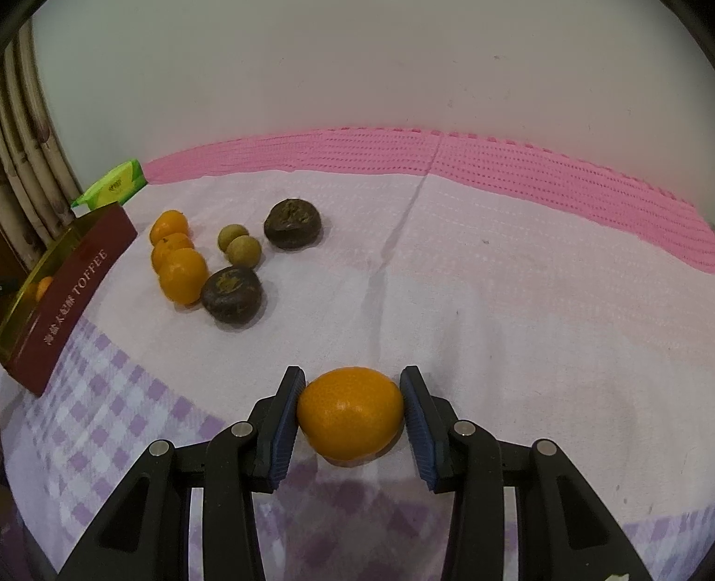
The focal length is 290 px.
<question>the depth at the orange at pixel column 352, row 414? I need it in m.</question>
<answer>Approximately 0.089 m.</answer>
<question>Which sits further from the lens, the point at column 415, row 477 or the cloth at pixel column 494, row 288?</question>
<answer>The cloth at pixel column 494, row 288.</answer>
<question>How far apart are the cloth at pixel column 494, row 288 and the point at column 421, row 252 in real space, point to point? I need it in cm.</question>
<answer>Approximately 5.1 cm.</answer>
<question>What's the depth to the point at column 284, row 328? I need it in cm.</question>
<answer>Approximately 15.3 cm.</answer>
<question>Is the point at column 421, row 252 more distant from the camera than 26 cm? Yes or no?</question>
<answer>No.</answer>
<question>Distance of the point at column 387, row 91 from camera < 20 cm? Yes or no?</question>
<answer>No.</answer>
